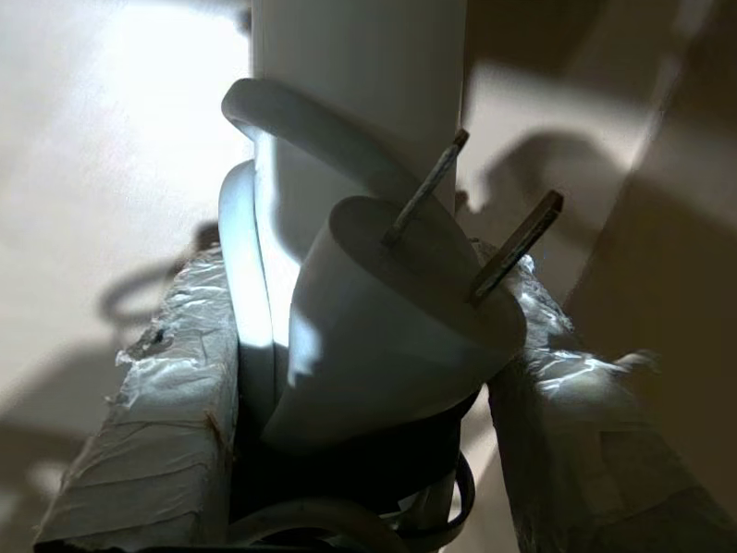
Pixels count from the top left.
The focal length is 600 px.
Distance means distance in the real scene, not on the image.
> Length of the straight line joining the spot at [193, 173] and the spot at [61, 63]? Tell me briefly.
roughly 4.9 cm
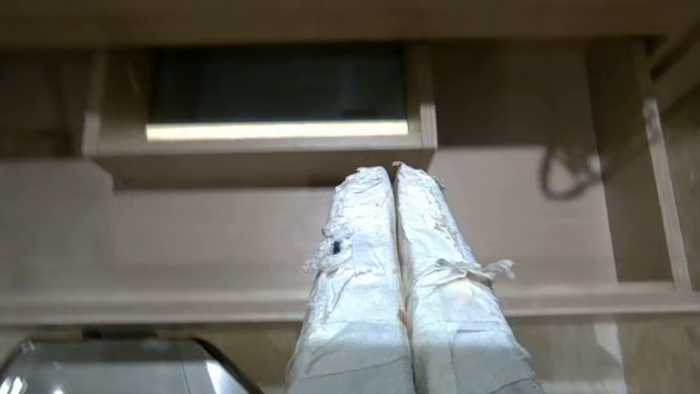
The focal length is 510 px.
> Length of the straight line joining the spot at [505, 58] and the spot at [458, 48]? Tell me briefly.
roughly 7.0 cm
